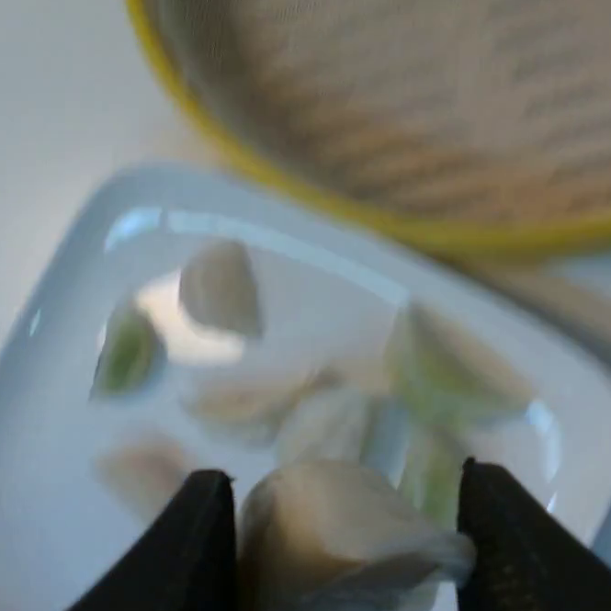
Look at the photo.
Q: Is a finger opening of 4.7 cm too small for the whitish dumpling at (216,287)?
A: no
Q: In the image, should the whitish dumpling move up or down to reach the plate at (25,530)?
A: down
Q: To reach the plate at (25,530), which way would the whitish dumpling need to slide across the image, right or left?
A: left
